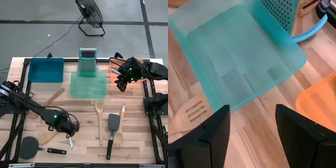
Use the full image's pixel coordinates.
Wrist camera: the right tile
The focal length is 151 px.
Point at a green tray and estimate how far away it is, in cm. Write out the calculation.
Location: (234, 61)
Edge pixels: (192, 68), (274, 19)
Apparent span = √((274 − 192)² + (68 − 19)²) = 96 px
Real span ≈ 21.2 cm
Distance from the camera = focal length × real span / apparent span = 151 × 21.2 / 96 = 33.3 cm
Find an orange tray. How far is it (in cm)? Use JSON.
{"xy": [322, 100], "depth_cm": 29.8}
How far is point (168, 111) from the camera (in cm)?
33.6
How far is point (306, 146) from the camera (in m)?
0.066
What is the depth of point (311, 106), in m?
0.298
